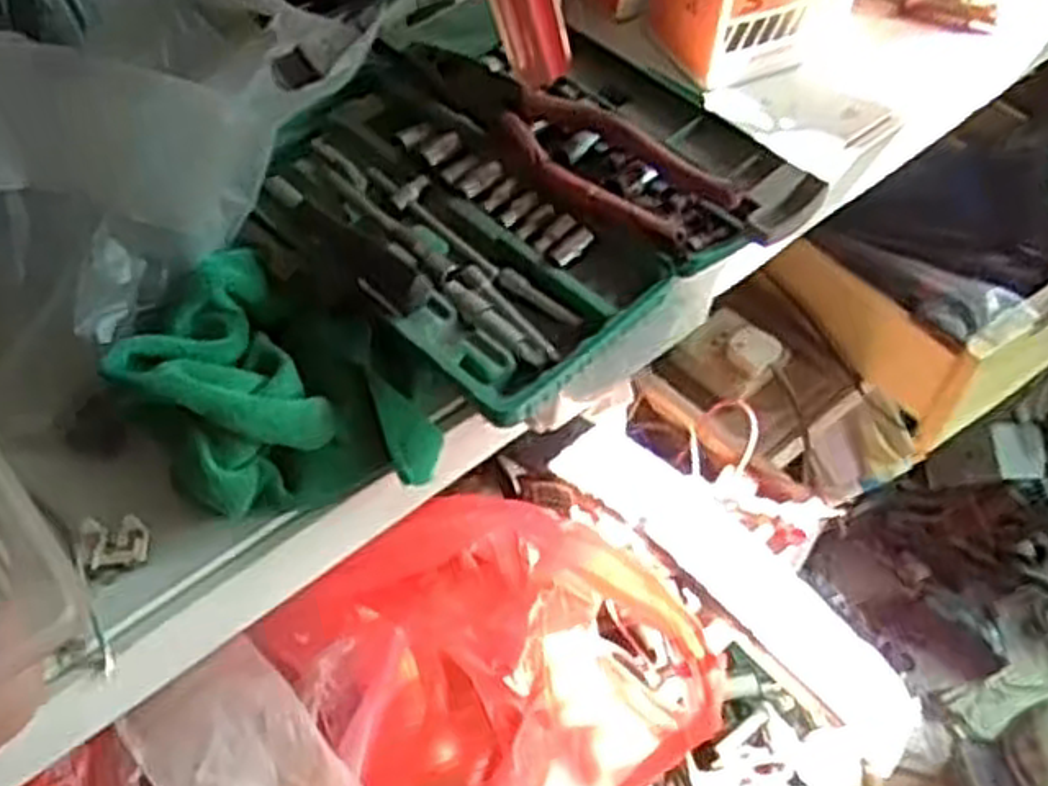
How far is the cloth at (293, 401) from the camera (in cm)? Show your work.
Edges: (102, 377), (435, 377)
Physical size ≈ 16.3 cm
Size in pixels = 435 - 102 = 333 px
Focal length ≈ 1060 px
Depth = focal length * physical size / size in pixels = 1060 * 16.3 / 333 = 51.9 cm
